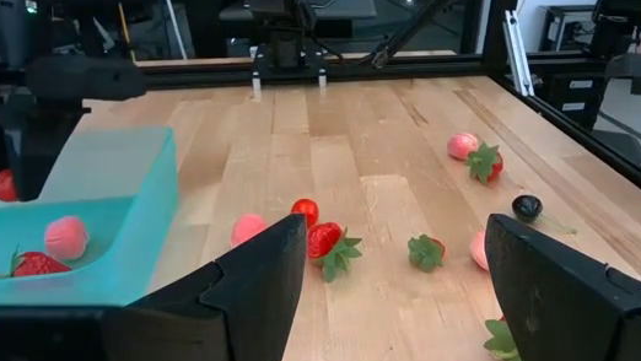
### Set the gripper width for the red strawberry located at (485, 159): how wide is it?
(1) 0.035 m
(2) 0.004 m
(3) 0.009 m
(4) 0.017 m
1

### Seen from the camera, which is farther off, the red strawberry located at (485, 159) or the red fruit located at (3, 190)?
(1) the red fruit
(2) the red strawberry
2

